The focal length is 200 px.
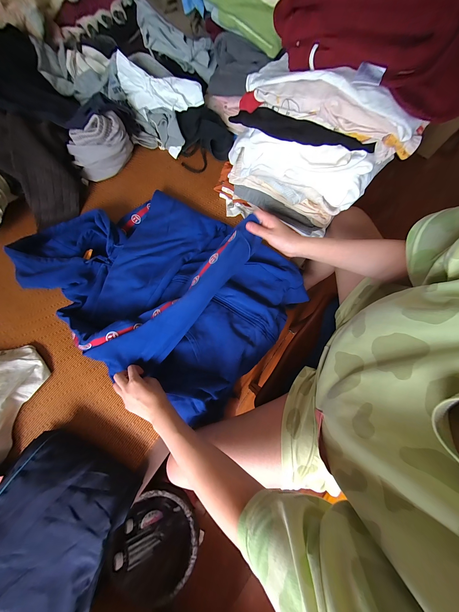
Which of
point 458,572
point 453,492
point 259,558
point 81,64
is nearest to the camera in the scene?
point 458,572

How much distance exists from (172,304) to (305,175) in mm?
407

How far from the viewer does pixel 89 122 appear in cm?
56.1

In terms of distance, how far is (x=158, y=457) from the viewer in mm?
458

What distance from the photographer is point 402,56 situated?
253mm

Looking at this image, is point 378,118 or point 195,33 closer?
point 378,118

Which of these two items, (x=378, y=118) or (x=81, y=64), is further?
(x=81, y=64)

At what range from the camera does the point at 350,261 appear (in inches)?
15.51

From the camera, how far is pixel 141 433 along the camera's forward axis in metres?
0.478

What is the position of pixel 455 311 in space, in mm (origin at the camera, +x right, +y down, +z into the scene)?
(213, 6, 185)

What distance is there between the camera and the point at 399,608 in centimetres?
12.6

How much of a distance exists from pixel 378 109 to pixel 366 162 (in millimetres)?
88

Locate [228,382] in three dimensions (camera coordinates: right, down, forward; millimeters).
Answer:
(-2, 192, 498)

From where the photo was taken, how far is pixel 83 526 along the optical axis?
35.4cm

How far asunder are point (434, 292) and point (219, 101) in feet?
2.819

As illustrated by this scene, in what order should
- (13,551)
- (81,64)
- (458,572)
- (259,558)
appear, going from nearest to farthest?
(458,572) < (259,558) < (13,551) < (81,64)

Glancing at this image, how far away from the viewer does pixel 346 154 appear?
362 mm

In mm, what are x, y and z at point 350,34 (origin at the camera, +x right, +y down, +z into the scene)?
(161, -361, 262)

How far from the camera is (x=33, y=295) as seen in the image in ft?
1.880

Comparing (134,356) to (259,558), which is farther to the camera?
(134,356)

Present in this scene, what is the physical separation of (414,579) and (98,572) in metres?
0.524

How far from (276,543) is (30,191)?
3.031 feet

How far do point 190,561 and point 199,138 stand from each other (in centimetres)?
133.6
